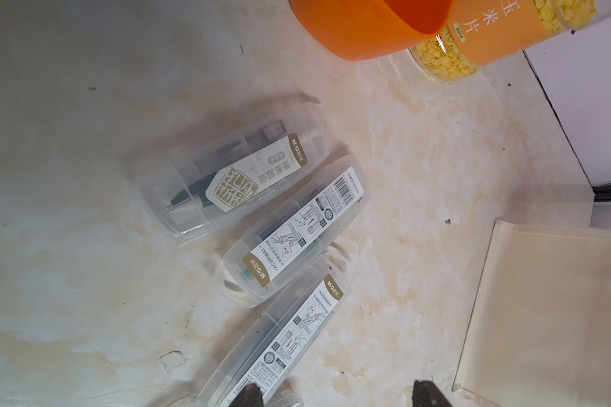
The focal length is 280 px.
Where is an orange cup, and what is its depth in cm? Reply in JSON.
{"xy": [361, 28], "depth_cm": 18.5}
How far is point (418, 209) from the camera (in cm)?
30.9
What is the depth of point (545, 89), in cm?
52.0
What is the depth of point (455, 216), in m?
0.352
